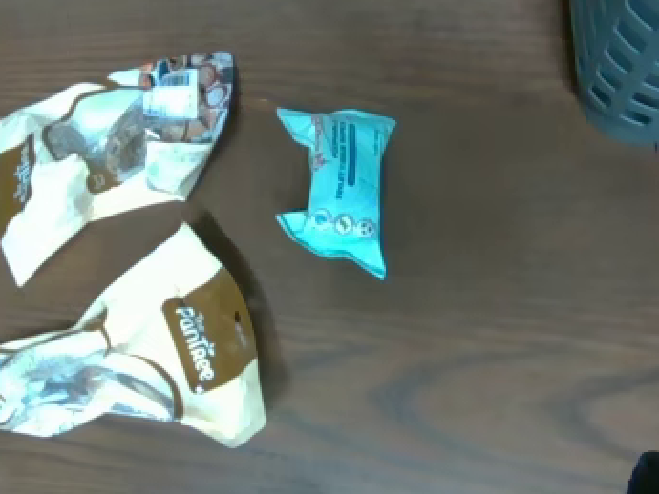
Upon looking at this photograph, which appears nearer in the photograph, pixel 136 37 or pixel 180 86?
pixel 180 86

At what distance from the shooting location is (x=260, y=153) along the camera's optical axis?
1.564ft

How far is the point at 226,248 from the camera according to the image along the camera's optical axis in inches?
17.97

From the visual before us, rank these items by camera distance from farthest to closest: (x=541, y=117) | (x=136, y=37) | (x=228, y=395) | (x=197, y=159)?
(x=136, y=37)
(x=541, y=117)
(x=197, y=159)
(x=228, y=395)

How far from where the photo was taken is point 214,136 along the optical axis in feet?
1.46

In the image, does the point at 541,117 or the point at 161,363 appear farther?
the point at 541,117

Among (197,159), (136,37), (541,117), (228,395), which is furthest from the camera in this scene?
(136,37)

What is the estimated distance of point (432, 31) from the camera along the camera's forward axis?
0.50 meters

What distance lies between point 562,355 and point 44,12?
0.51 metres

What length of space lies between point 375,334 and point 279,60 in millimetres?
231

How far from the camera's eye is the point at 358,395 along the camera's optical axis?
0.42 meters

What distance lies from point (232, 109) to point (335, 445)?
26.6 cm

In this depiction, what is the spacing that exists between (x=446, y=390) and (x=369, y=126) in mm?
187

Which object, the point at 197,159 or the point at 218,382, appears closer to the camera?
the point at 218,382

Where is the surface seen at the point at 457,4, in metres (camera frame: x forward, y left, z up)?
(0.501, -0.096, 0.186)

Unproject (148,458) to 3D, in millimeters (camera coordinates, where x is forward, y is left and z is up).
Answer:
(416, 127, -149)

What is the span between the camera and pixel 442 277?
439mm

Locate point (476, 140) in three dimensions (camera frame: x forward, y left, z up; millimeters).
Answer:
(467, -104, 76)

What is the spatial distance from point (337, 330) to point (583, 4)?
0.893ft

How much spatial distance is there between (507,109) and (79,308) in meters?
0.35

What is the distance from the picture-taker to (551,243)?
0.44m

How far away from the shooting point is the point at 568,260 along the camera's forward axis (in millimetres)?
437

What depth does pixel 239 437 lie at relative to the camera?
38.6cm
